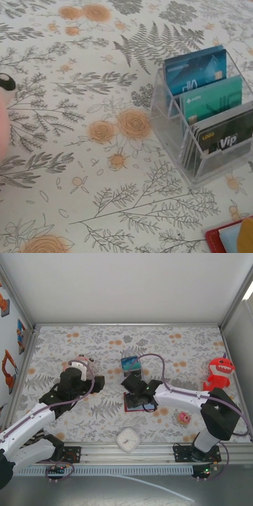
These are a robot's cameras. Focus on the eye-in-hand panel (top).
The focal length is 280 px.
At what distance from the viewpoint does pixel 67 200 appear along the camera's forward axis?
26.0 centimetres

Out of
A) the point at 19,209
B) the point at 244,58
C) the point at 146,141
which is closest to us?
the point at 19,209

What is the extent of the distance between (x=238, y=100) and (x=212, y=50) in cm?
6.5

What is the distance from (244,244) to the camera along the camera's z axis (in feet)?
0.31

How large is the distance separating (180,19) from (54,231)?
0.37m

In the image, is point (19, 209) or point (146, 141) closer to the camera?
point (19, 209)

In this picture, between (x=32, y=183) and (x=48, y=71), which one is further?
(x=48, y=71)

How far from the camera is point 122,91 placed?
1.136 ft

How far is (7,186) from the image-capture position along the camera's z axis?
250 mm

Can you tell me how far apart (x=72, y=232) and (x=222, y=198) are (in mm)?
165

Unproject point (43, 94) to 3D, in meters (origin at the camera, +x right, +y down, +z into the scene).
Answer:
(-0.096, -0.038, 0.314)

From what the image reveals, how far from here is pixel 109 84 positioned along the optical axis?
1.139ft

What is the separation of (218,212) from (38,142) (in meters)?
0.20

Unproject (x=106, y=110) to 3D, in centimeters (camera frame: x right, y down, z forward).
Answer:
(-2.4, -1.9, 32.5)

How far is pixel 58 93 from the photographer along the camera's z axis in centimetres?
31.9

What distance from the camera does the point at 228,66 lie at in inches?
13.19

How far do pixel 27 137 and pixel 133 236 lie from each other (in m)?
0.15

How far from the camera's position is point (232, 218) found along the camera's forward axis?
29.8 centimetres

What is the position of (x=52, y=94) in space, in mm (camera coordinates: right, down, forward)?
(-87, -38, 317)

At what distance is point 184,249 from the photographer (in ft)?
0.88

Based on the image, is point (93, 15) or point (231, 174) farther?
point (93, 15)

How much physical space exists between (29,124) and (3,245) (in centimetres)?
12.2

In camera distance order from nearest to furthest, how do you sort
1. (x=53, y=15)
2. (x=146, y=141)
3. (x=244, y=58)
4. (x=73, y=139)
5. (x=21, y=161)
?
(x=21, y=161) < (x=73, y=139) < (x=146, y=141) < (x=53, y=15) < (x=244, y=58)
